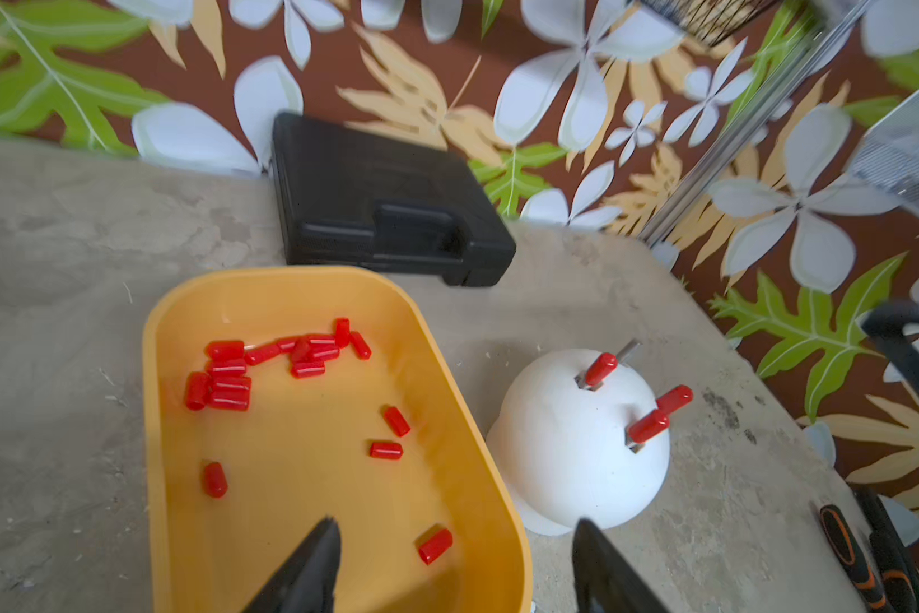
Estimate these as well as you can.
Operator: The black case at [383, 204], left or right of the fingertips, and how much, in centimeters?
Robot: left: 7.3
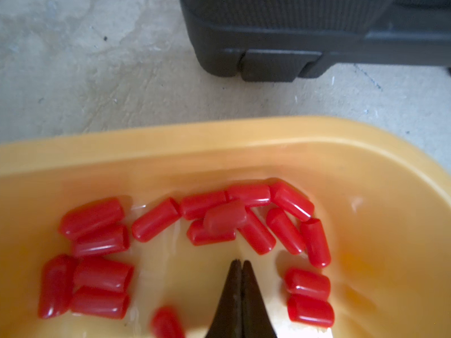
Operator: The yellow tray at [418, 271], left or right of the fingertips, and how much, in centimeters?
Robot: right: 5.1
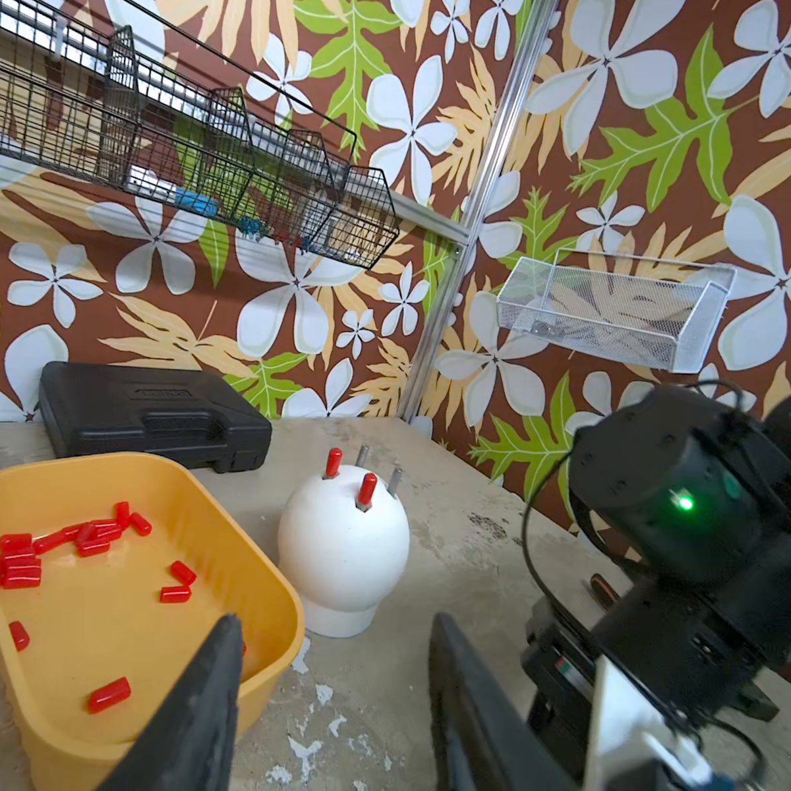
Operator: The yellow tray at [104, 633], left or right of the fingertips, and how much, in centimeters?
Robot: left: 16.6
